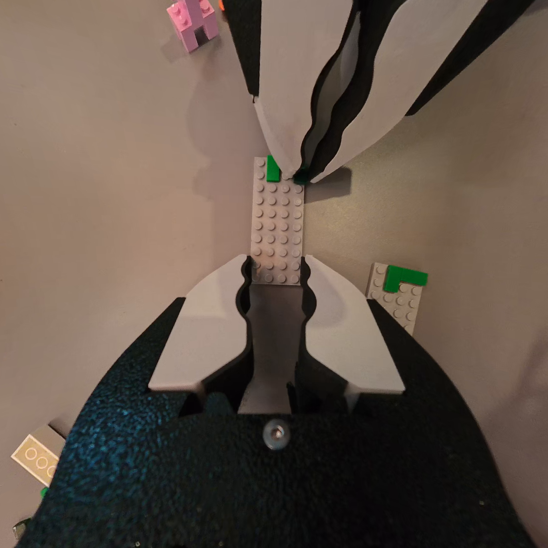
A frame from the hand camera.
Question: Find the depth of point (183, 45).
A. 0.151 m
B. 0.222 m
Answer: A.

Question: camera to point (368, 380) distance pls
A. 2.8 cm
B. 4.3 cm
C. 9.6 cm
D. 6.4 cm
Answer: D.

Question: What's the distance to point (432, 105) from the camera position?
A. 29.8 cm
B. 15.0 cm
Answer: B.

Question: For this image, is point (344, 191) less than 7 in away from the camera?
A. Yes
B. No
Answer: A.

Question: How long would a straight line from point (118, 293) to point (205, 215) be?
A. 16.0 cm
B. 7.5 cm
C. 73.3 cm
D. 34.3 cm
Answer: B.

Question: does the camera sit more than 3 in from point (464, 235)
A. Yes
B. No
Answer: A.

